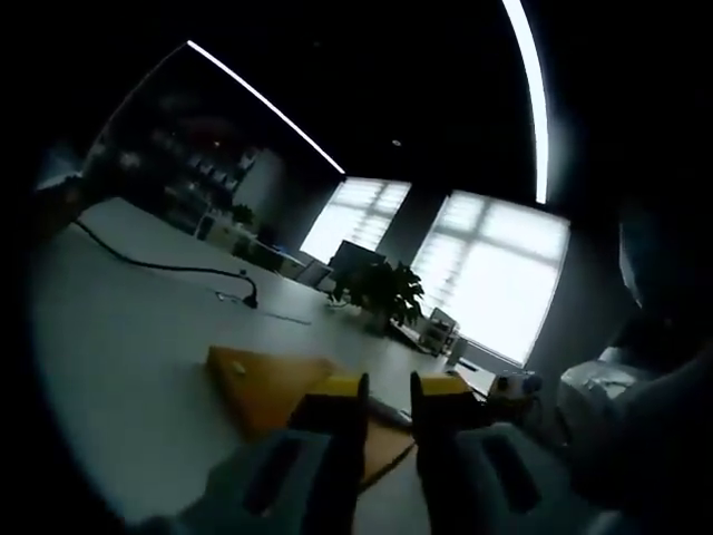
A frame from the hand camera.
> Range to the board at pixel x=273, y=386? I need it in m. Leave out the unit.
0.239
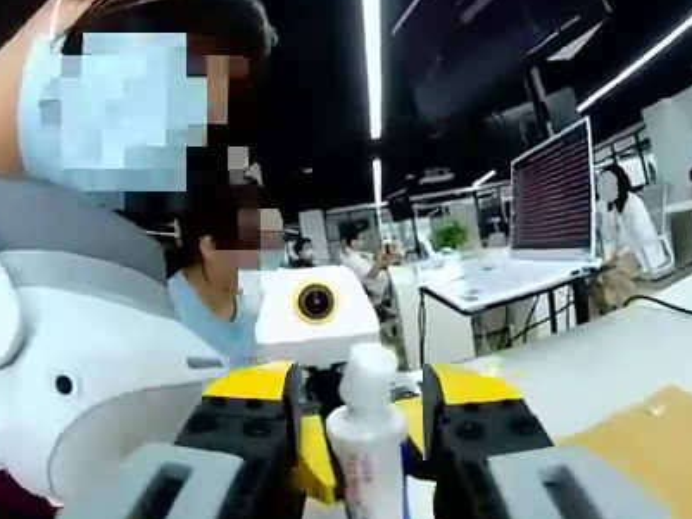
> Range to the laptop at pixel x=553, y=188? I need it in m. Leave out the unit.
0.614
